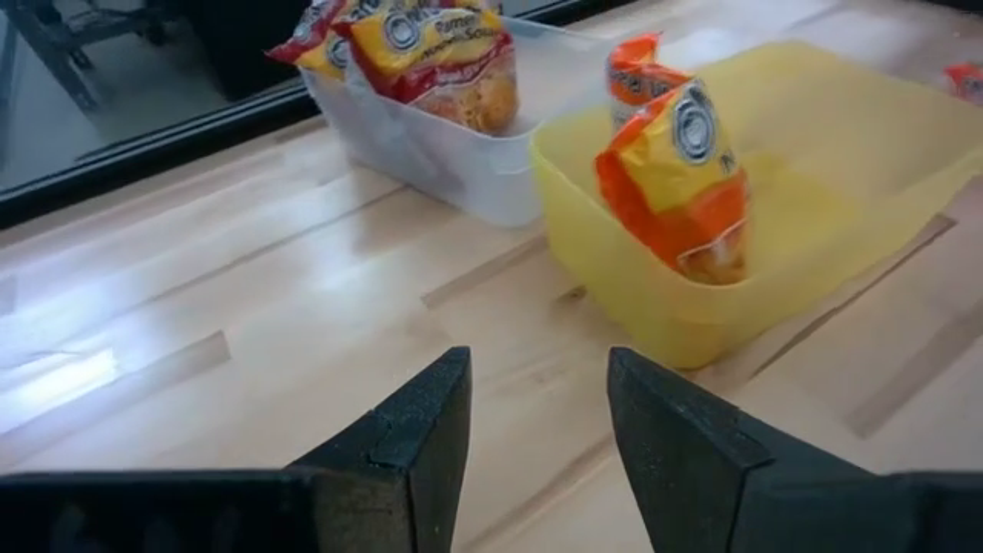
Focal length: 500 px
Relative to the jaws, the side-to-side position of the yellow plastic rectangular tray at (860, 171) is 19.5cm to the right.
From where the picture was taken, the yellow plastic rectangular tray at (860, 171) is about 27.8cm away.
